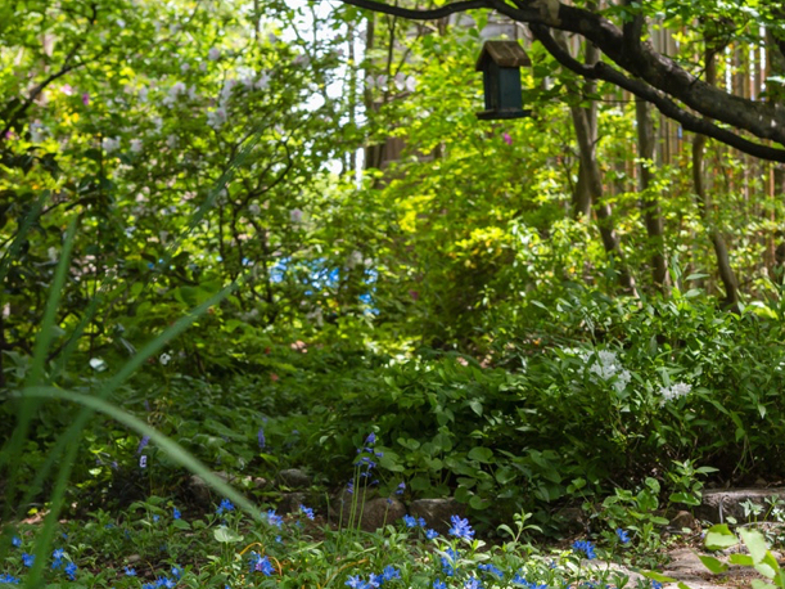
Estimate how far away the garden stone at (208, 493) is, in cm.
406.6
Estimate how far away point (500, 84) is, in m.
5.598
